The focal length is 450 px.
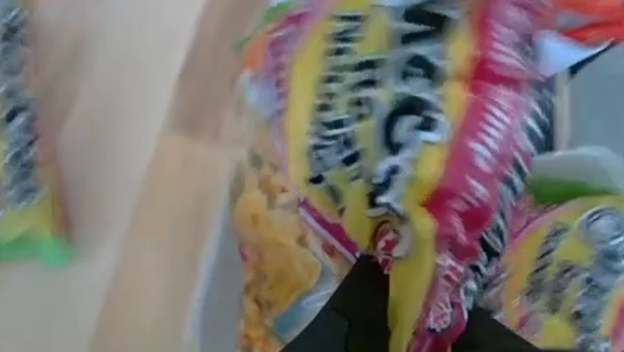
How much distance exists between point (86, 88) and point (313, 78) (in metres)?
0.19

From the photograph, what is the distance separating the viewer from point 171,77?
256mm

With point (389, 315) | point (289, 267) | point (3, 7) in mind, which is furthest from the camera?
point (3, 7)

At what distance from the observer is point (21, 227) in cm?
18.9

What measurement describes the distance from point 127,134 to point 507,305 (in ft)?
0.67

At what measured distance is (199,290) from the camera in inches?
8.81

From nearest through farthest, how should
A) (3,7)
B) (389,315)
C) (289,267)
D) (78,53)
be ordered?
(389,315), (289,267), (3,7), (78,53)

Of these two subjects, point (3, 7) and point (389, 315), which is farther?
point (3, 7)

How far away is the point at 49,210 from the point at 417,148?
0.17m

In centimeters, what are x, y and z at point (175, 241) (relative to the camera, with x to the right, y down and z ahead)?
(-6.8, 3.3, 22.8)

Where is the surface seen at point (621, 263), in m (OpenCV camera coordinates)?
(0.135, 0.038, 0.187)

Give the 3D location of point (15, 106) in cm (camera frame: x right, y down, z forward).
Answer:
(-12.3, -2.9, 19.4)

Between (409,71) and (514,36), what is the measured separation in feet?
0.07

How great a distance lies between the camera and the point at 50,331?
0.658 feet

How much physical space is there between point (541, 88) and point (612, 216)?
0.15m

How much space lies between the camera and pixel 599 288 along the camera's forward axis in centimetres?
18.5

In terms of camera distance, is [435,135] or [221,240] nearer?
[435,135]

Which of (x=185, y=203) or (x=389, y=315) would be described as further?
(x=185, y=203)

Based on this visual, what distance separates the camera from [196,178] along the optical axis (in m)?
0.24

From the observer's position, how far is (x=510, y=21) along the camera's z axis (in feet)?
0.29

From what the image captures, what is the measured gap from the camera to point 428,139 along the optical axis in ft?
0.26

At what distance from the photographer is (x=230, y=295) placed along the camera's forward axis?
8.88 inches

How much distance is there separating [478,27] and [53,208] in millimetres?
186
